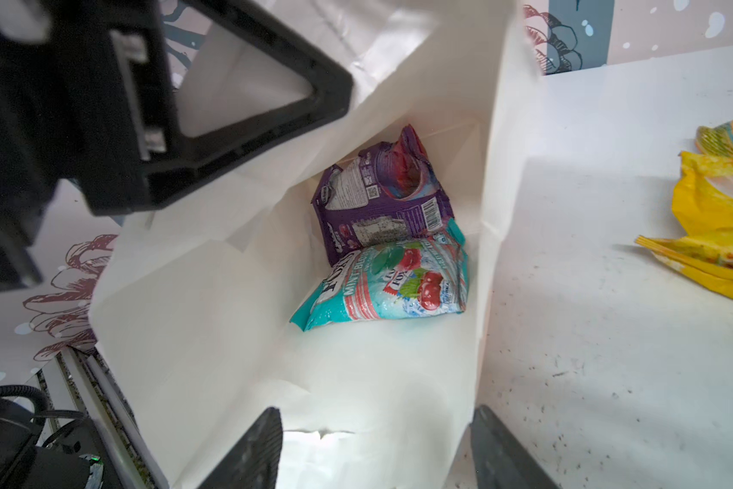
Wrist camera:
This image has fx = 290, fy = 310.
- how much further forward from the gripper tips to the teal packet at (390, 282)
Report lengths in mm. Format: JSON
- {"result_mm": 153}
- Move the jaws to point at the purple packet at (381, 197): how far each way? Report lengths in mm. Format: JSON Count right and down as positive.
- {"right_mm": 7, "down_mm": -6}
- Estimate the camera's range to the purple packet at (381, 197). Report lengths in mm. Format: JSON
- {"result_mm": 282}
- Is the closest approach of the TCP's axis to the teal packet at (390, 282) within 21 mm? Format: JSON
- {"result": false}
